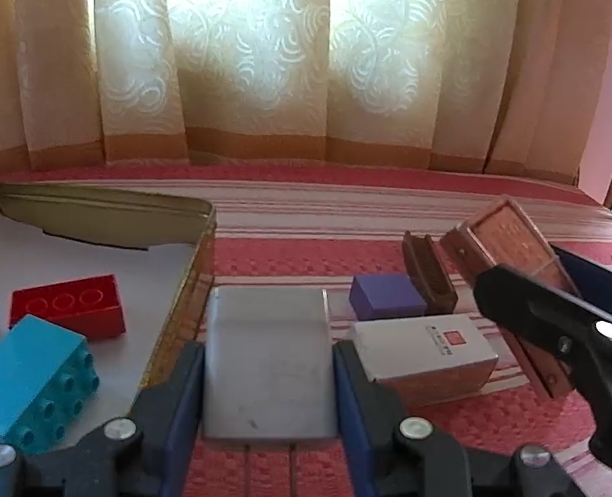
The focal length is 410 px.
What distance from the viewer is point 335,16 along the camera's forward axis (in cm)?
41.8

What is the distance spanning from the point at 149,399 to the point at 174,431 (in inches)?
0.54

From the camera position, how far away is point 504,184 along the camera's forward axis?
0.552 metres

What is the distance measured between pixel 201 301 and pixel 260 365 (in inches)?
4.83

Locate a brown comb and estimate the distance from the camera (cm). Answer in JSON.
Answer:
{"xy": [427, 270], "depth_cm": 29.3}

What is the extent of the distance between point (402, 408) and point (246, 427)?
0.130 feet

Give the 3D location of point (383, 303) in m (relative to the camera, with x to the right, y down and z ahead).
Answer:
(0.047, 0.034, 0.244)

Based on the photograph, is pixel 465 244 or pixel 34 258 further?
pixel 34 258

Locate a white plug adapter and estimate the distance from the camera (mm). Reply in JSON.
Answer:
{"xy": [270, 367], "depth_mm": 107}

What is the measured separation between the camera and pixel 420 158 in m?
0.524

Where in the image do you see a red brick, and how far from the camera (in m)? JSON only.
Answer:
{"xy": [67, 305], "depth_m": 0.192}

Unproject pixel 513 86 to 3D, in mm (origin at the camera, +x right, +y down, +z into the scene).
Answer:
(299, -227, 491)

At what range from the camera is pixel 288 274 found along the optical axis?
29.0 centimetres

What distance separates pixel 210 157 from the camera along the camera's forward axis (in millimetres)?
465

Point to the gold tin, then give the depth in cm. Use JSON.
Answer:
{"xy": [183, 313], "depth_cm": 17.8}

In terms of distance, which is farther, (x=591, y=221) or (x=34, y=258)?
(x=591, y=221)

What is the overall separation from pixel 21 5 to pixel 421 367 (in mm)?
453

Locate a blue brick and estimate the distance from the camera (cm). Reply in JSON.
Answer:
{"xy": [24, 397], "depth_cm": 12.3}

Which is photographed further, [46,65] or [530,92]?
[530,92]

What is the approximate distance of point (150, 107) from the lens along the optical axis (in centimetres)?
38.4

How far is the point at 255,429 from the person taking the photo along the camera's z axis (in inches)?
3.78

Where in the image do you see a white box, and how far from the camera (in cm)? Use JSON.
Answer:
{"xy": [426, 357], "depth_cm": 19.8}

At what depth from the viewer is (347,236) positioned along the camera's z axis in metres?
0.351
